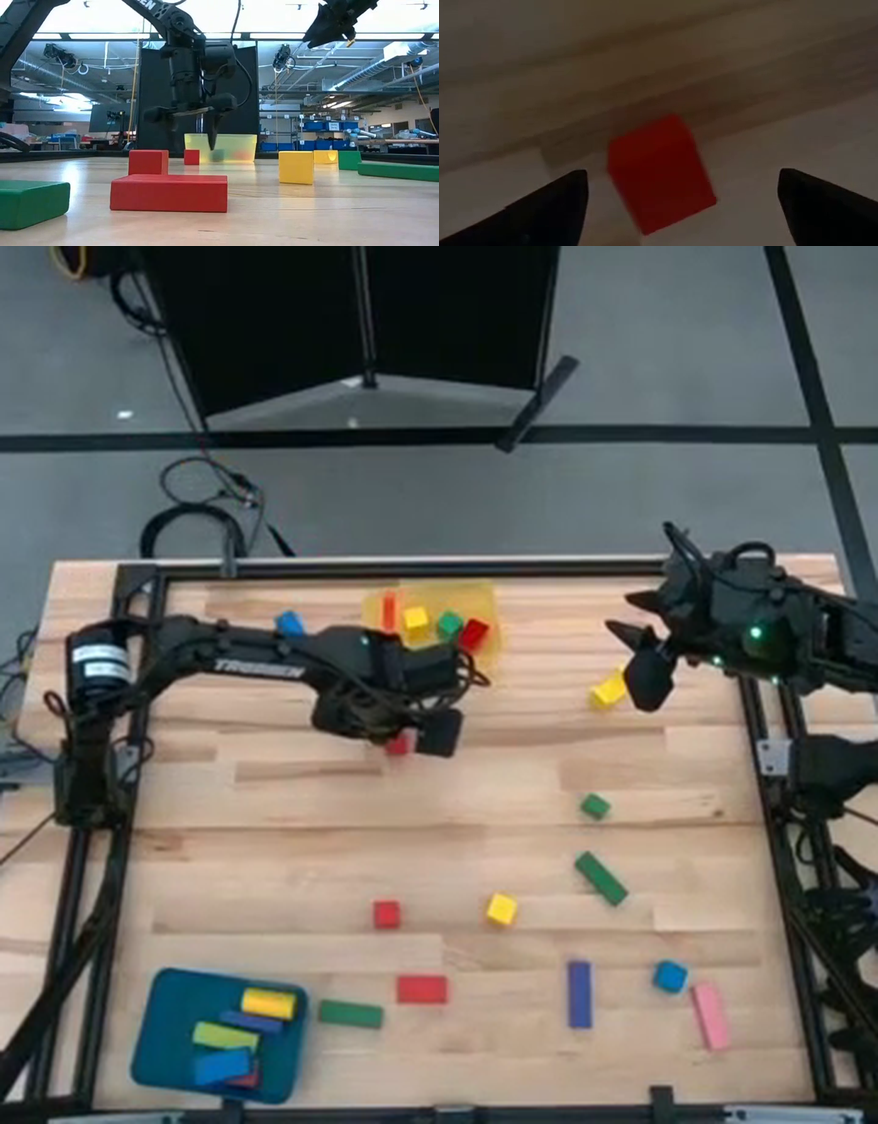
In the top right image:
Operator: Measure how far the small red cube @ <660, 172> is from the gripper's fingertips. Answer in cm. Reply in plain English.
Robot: approx 1.5 cm
